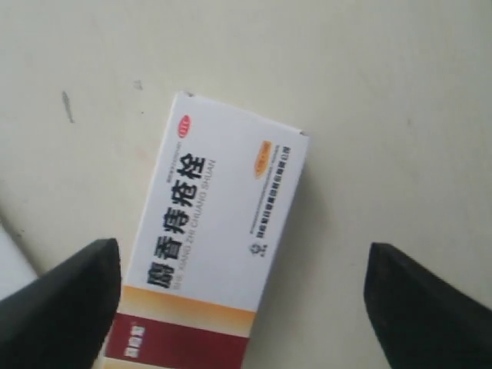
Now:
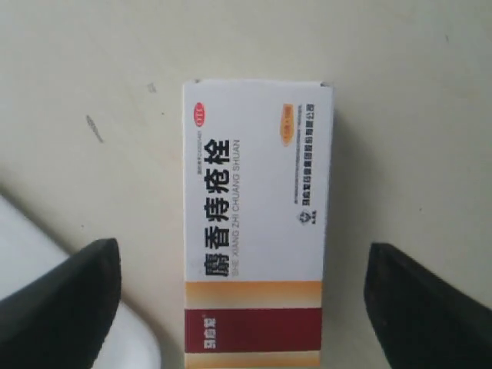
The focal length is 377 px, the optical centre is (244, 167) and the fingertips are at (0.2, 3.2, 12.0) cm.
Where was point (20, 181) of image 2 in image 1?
out of view
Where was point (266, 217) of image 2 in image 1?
[220, 239]
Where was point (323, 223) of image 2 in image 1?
[270, 258]
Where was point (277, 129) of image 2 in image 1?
[253, 161]
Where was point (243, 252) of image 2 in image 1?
[189, 268]
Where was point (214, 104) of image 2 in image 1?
[201, 122]
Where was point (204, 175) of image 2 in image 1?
[173, 185]
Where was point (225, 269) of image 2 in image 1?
[167, 281]
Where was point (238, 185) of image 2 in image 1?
[203, 203]
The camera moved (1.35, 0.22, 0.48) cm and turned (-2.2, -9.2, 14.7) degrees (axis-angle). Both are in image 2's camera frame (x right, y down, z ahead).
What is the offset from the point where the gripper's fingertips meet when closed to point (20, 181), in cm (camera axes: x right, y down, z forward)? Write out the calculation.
Same point in image 1: out of view, so can't triangulate
Estimated depth ≈ 17.4 cm
Right of the camera = (x - centre x) · depth / focal length = (20 - 244) · 17.4 / 377 = -10.3 cm
Down from the camera = (y - centre y) · depth / focal length = (181 - 167) · 17.4 / 377 = 0.6 cm
Offset = (right, down, depth) - fingertips = (-10.3, 0.6, 17.4) - (0.2, 3.2, 12.0) = (-10.5, -2.6, 5.4) cm
Between the fingers? no
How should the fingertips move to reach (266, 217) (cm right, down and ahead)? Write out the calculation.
Same point in image 1: (220, 239)
Lens distortion: small
With the camera's turn undone = (220, 239) rotated by (2.2, 9.2, -14.7) degrees = (297, 221)
Disparity in x = 297 - 266 = 31 px
Pixels from centre = 297 - 244 = 53 px
Depth = (focal length · move right - pixels from centre · move ahead) / disparity = (377 · 1.35 - 53 · 0.48) / 31 = (508.95 - 25.44) / 31 = 483.51 / 31 = 15.6 cm
Right of the camera = (x - centre x) · depth / focal length = (266 - 244) · 15.6 / 377 = 0.9 cm
Down from the camera = (y - centre y) · depth / focal length = (217 - 167) · 15.6 / 377 = 2.1 cm
Offset = (right, down, depth) - fingertips = (0.9, 2.1, 15.6) - (0.2, 3.2, 12.0) = (0.7, -1.1, 3.6) cm
Between the fingers? no
